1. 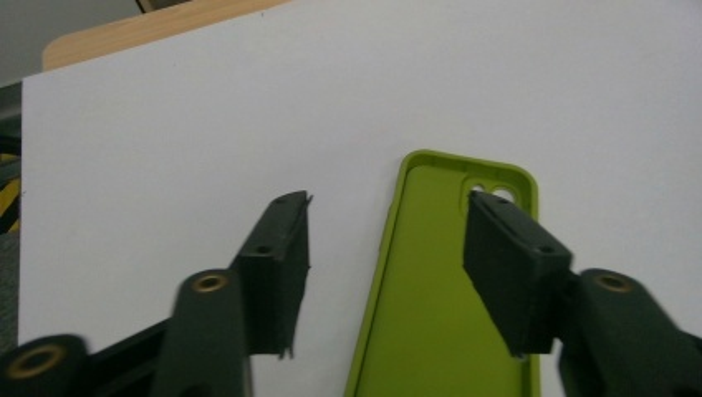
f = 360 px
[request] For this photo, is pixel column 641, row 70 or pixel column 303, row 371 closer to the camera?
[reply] pixel column 303, row 371
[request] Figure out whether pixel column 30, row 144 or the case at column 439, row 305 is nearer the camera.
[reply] case at column 439, row 305
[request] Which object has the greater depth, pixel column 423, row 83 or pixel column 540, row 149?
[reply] pixel column 423, row 83
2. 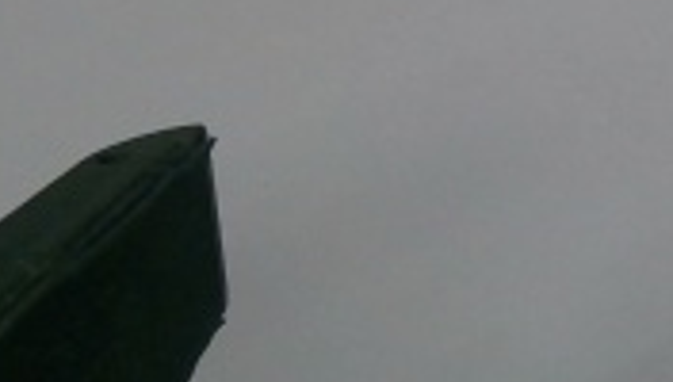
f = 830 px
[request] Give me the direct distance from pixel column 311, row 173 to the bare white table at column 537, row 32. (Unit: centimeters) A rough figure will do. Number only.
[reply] 8
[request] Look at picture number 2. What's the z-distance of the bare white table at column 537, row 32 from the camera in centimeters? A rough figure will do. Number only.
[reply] 22
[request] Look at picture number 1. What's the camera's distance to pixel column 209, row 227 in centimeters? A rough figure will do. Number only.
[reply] 21
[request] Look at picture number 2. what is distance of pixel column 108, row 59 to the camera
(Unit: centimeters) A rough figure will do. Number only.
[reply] 23
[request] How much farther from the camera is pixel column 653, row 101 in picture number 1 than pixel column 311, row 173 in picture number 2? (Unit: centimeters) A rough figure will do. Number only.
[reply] 5
